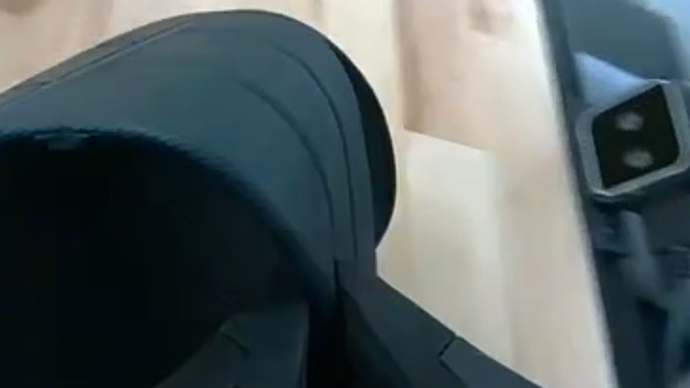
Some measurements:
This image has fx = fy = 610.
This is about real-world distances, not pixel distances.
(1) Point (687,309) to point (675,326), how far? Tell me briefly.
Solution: Approximately 0.010 m.
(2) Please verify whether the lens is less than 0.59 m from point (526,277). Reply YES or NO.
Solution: YES
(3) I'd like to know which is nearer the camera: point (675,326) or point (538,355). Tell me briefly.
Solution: Going with point (538,355).
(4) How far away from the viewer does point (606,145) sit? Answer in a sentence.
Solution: The camera is 0.293 m from point (606,145).
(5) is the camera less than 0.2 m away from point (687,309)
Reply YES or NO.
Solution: NO
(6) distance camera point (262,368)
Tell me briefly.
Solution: Somewhere near 0.066 m.
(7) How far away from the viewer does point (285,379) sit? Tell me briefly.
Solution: Around 0.064 m.
